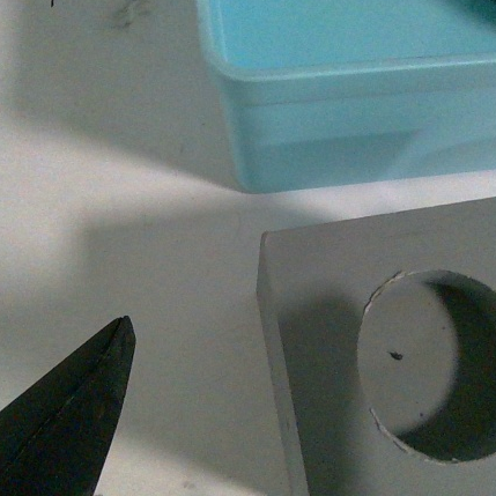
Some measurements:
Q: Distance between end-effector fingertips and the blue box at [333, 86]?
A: 71 mm away.
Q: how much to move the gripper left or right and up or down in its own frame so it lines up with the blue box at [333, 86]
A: The gripper should go 10 mm to the right and 37 mm up.
